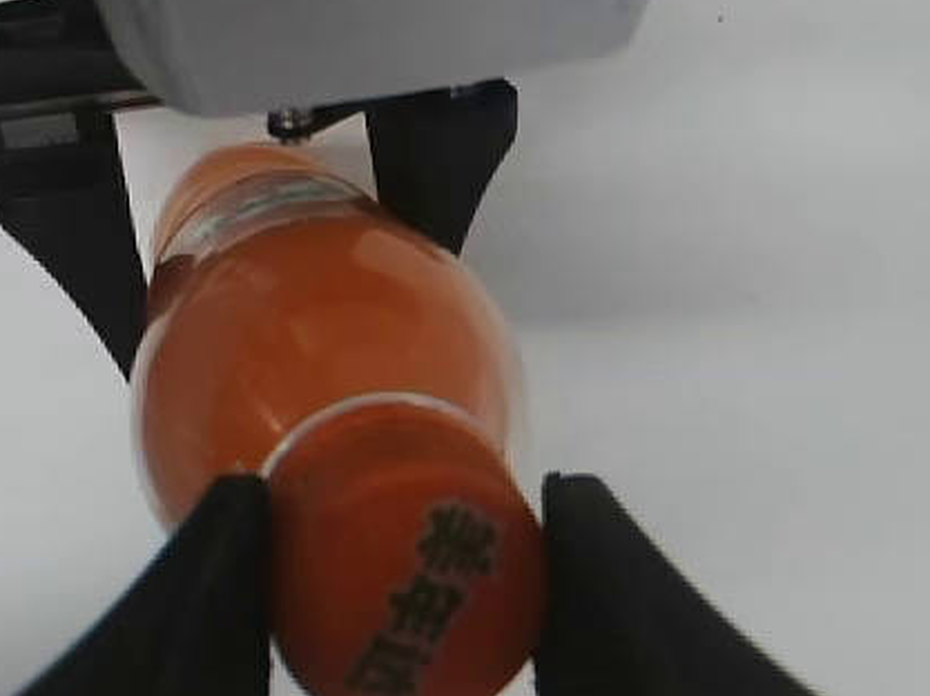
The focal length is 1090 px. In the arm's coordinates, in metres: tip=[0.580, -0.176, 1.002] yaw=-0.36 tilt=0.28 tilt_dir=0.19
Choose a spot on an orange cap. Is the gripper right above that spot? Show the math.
Orange cap: pixel (409, 590)
Spot straight below the gripper: (409, 568)
Offset right in the picture ≈ -0.004 m
Offset up in the picture ≈ 0.006 m, after correcting for the viewing angle (in raw pixels, the point is below the landing spot)
Picture right, in the arm's axes = (cos(yaw), sin(yaw)) = (cos(-0.36), sin(-0.36)) = (0.936, -0.352)
Picture up, in the arm's axes = (-sin(yaw), cos(yaw)) = (0.352, 0.936)
Move = offset right × picture right + offset up × picture up = -0.004 × (0.936, -0.352) + 0.006 × (0.352, 0.936) = (-0.002, 0.007) m
Goal = tip + move = (0.580, -0.176) + (-0.002, 0.007) = (0.578, -0.169) m
Distance to move = √((-0.002)² + 0.007²) = 0.007 m
Lined up (within 0.02 m)? 0.007 < 0.02, so yes
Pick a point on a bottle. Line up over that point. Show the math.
Bottle: pixel (324, 333)
Spot straight below the gripper: (409, 568)
Offset right in the picture ≈ -0.005 m
Offset up in the picture ≈ 0.021 m
Picture right, in the arm's axes = (cos(yaw), sin(yaw)) = (cos(-0.36), sin(-0.36)) = (0.936, -0.352)
Picture up, in the arm's axes = (-sin(yaw), cos(yaw)) = (0.352, 0.936)
Move = offset right × picture right + offset up × picture up = -0.005 × (0.936, -0.352) + 0.021 × (0.352, 0.936) = (0.003, 0.021) m
Goal = tip + move = (0.580, -0.176) + (0.003, 0.021) = (0.583, -0.155) m
Distance to move = √(0.003² + 0.021²) = 0.021 m
Lined up to begin with (within 0.02 m)? 0.021 ≥ 0.02, so no
